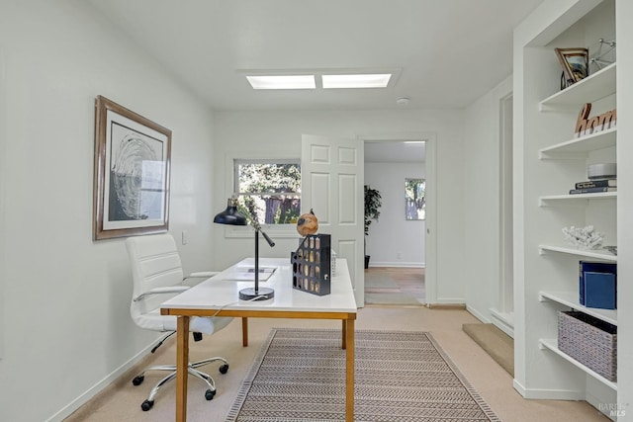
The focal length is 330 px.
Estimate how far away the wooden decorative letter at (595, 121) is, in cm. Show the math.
Endpoints: (576, 119), (616, 119)
True span ≈ 21.4 cm
Span in pixels = 616 − 576 = 40 px
Depth = focal length × true span ÷ span in pixels = 330 × 21.4 ÷ 40 = 176.5 cm
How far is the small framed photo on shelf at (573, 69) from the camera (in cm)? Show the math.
Endpoints: (570, 47), (570, 84)
True span ≈ 20.9 cm
Span in pixels = 84 − 47 = 37 px
Depth = focal length × true span ÷ span in pixels = 330 × 20.9 ÷ 37 = 186.4 cm
